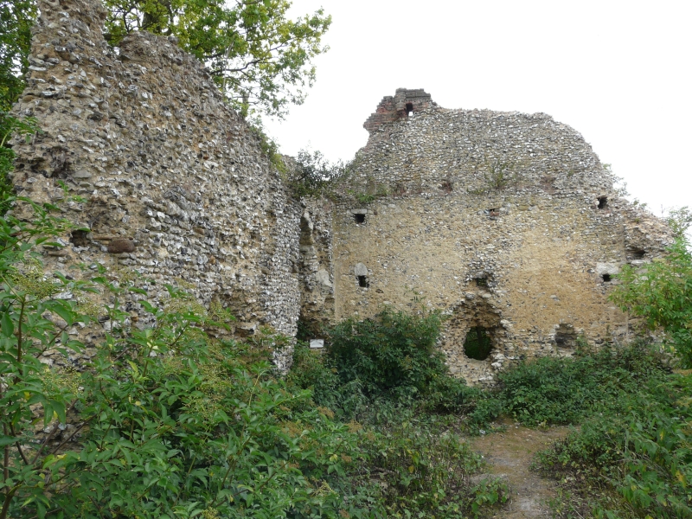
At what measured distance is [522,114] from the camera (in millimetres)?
10289

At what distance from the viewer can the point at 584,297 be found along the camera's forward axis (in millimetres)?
9031

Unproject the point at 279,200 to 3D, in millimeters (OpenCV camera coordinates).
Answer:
(-1062, -951, 7000)

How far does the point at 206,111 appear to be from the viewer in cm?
522

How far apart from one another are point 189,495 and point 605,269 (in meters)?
9.11

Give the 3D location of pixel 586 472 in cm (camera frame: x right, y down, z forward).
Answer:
(276, 244, 500)

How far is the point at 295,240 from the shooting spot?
7.70m

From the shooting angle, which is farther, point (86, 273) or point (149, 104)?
point (149, 104)

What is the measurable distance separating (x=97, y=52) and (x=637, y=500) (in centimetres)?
600

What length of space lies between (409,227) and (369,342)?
2944 mm

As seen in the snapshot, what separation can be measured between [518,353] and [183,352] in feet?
25.4

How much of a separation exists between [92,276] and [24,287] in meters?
1.42

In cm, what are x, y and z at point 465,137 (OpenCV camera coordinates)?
(283, -289, 1031)

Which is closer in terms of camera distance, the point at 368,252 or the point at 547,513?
the point at 547,513

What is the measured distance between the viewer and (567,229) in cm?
935

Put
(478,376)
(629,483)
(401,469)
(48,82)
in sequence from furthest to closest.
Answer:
(478,376) → (401,469) → (629,483) → (48,82)

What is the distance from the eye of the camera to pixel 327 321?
28.3 feet

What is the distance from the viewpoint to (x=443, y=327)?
9.33 m

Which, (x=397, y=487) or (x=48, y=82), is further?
(x=397, y=487)

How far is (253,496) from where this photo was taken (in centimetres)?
256

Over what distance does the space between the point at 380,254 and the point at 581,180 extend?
4679 mm

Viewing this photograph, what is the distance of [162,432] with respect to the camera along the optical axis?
2293 mm

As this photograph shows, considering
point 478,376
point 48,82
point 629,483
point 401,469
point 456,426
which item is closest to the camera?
point 48,82
